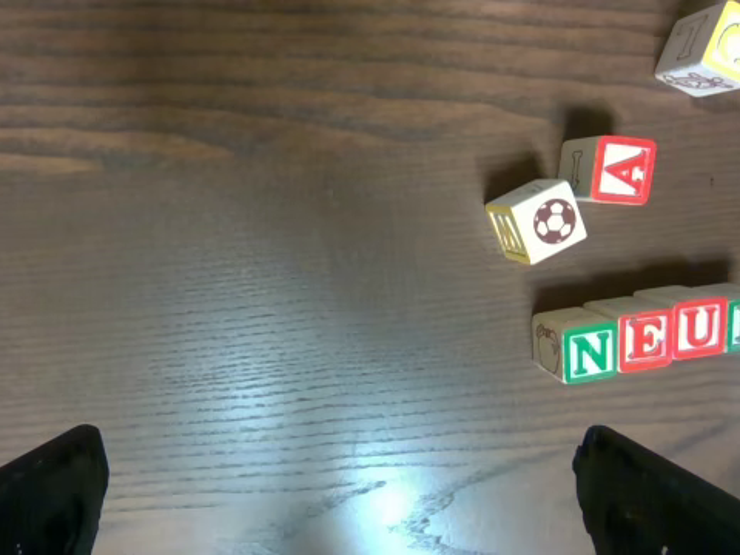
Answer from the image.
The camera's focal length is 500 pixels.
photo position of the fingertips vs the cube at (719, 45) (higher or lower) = lower
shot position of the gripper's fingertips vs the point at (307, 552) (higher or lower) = higher
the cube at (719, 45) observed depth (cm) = 22.7
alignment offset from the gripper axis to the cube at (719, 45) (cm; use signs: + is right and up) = (17.6, 6.8)
